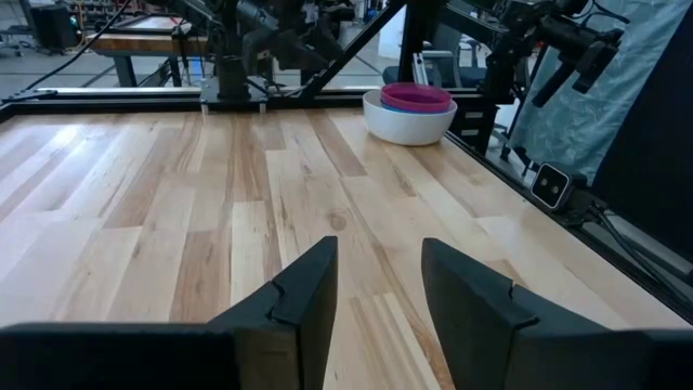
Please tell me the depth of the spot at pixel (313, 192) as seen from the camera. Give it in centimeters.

About 42.2cm.

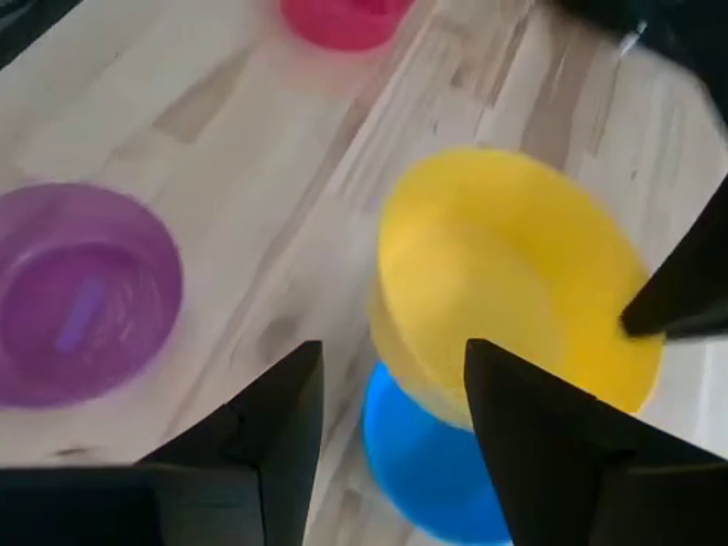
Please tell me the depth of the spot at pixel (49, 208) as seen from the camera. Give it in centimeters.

About 27.1cm.

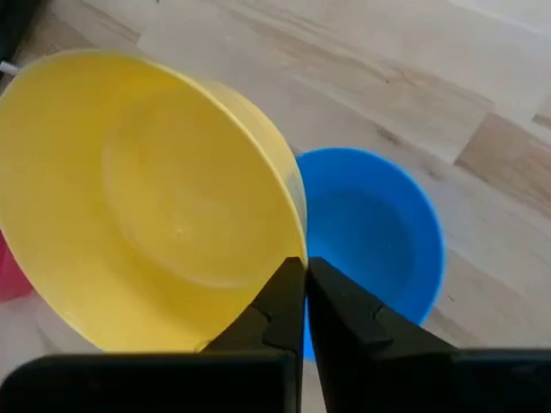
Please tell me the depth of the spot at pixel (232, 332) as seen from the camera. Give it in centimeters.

About 6.4cm.

